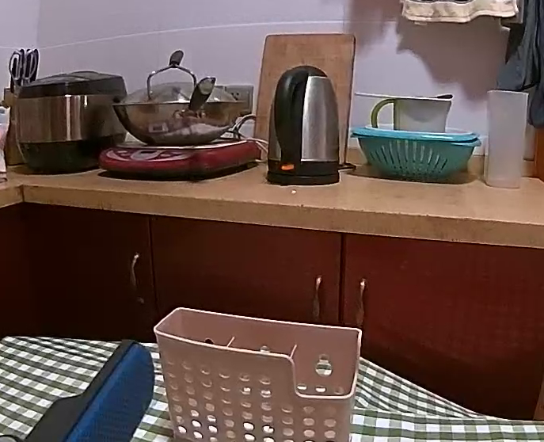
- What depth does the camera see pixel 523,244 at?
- approx. 65.6 centimetres
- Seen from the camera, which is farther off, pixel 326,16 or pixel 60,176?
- pixel 326,16
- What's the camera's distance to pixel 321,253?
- approx. 78.8 centimetres
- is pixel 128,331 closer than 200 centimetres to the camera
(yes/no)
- yes
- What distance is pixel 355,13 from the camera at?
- approx. 121.7 centimetres
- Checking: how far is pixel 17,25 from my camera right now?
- approx. 148.8 centimetres
